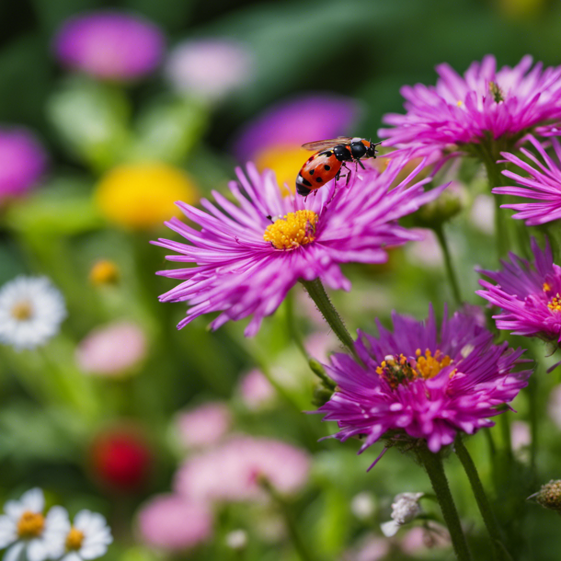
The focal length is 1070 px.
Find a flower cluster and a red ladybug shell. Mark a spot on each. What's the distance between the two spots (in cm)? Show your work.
Flower cluster: at (423, 382), depth ~ 13.0 cm
Red ladybug shell: at (319, 169), depth ~ 14.9 cm
Offset in the image plane ~ 3.0 cm
Depth offset = 14.9 - 13.0 = 1.9 cm
Total distance = sqrt(offset in the image plane**2 + depth offset**2) = sqrt(3.0**2 + 1.9**2) = 3.6 cm
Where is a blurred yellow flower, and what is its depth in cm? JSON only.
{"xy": [143, 193], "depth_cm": 25.8}
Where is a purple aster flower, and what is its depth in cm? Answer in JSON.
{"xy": [285, 240], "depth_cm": 14.2}
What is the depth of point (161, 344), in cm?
25.9
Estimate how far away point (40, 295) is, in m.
0.197
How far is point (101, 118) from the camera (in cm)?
33.8
